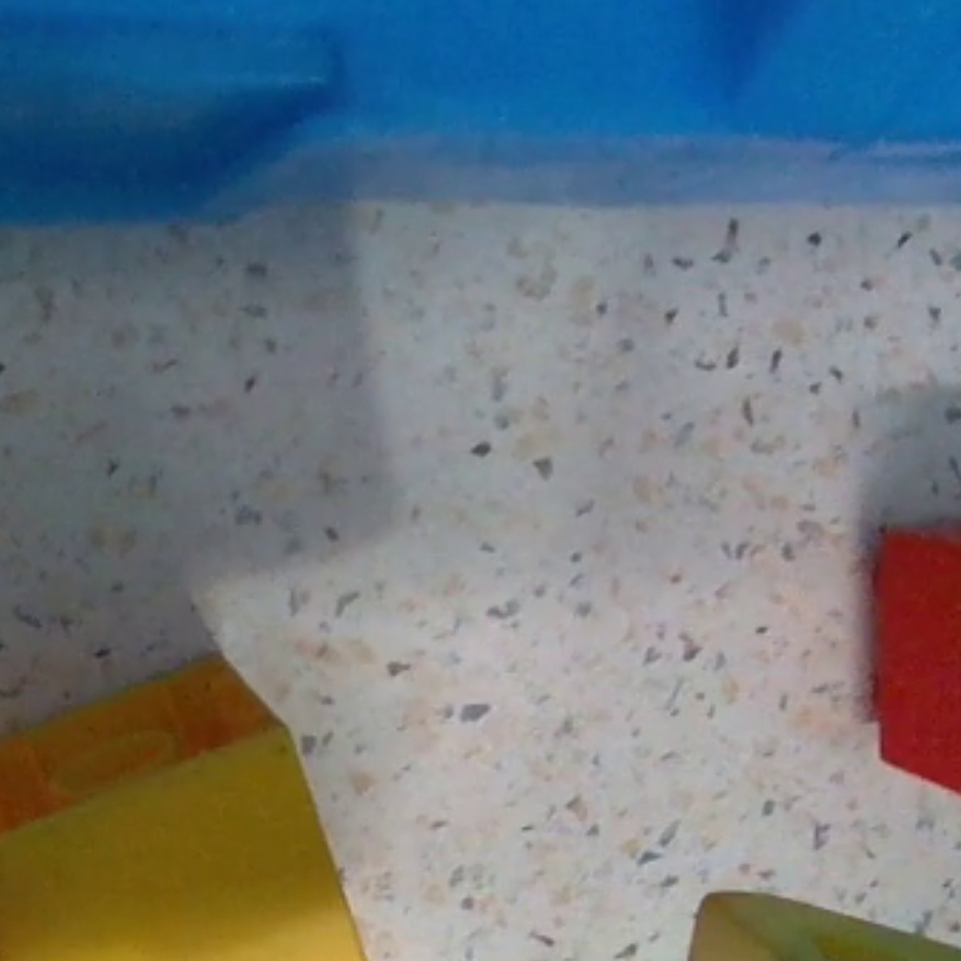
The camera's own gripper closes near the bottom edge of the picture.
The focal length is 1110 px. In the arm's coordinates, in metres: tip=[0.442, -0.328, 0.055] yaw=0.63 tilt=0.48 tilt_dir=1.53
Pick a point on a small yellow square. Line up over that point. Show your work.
Small yellow square: pixel (135, 842)
Where the gripper would land: (305, 912)
Gap right in the image ≈ -0.016 m
Gap up in the image ≈ 0.008 m
Image right, in the arm's axes = (cos(yaw), sin(yaw)) = (cos(0.63), sin(0.63)) = (0.808, 0.589)
Image up, in the arm's axes = (-sin(yaw), cos(yaw)) = (-0.589, 0.808)
Move = gap right * image right + gap up * image up = -0.016 * (0.808, 0.589) + 0.008 * (-0.589, 0.808) = (-0.018, -0.003) m
New position = tip + move = (0.442, -0.328) + (-0.018, -0.003) = (0.424, -0.331) m
Length of the move = sqrt((-0.018)^2 + (-0.003)^2) = 0.018 m
Lined up before moving (within 0.02 m)? 0.018 < 0.02, so yes
